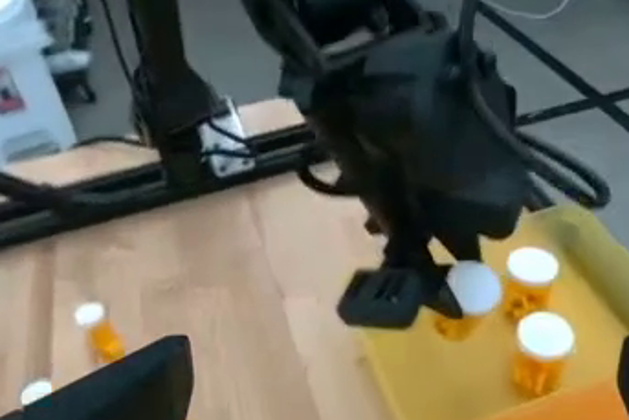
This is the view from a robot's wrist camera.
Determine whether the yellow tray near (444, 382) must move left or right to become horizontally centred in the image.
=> left
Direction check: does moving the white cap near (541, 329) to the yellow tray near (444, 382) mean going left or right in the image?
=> left
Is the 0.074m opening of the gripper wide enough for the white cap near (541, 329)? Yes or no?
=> Yes.
